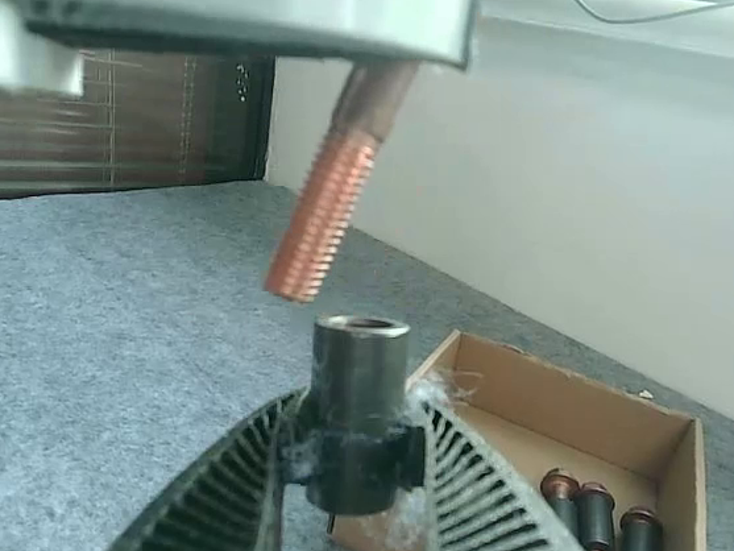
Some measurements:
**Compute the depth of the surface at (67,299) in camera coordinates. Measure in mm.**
443 millimetres

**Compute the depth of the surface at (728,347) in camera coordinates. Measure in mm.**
427 millimetres

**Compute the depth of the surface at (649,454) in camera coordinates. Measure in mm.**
337 millimetres

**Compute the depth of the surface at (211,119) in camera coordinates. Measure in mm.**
787 millimetres

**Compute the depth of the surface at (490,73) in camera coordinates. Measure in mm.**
529 millimetres

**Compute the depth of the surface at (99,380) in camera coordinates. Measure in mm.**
363 millimetres

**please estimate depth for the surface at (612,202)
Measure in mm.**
471 millimetres

